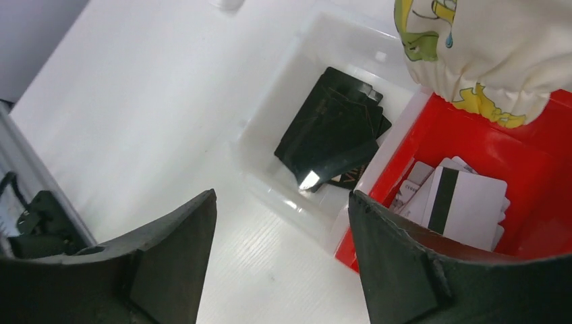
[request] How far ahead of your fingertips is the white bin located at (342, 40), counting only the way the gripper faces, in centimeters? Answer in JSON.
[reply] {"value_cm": 17.7}
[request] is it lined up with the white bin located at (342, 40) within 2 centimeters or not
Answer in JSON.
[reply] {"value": false}
